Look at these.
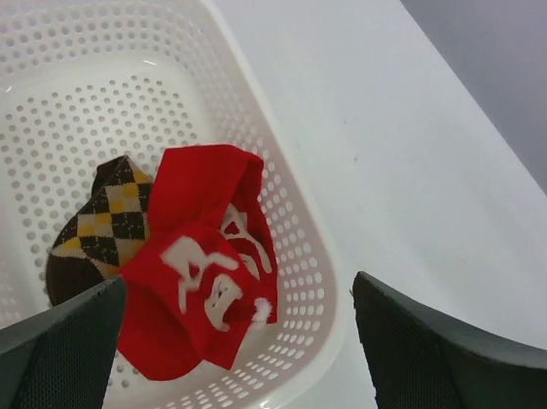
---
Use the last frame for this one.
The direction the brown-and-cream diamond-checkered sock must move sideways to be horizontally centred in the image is right.
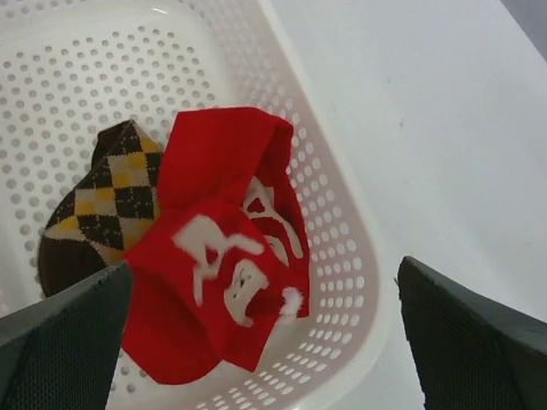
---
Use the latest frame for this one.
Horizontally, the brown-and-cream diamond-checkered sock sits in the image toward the left.
